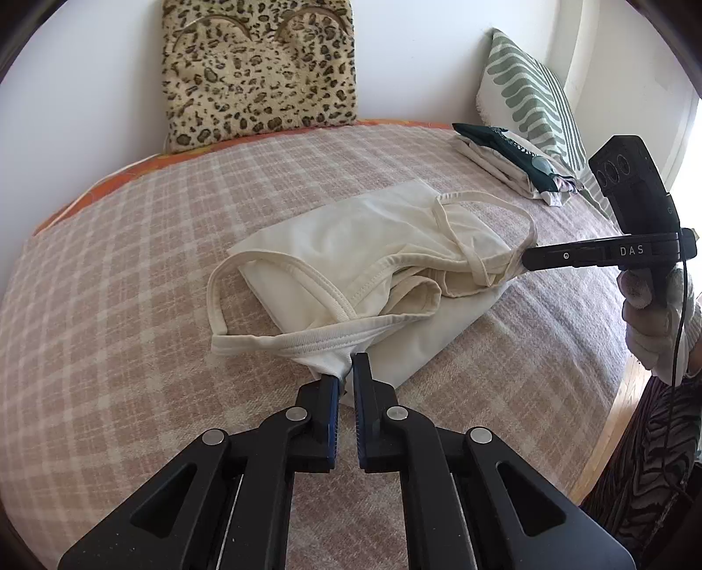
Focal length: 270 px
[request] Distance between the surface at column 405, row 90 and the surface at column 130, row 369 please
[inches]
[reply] 31.3 inches
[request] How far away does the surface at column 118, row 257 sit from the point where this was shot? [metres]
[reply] 0.199 metres
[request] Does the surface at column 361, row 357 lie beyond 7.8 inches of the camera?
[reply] no
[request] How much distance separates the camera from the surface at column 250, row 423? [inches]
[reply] 5.2 inches
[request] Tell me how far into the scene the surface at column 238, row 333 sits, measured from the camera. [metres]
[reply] 0.167 metres
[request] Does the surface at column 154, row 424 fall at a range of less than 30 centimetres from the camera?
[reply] yes
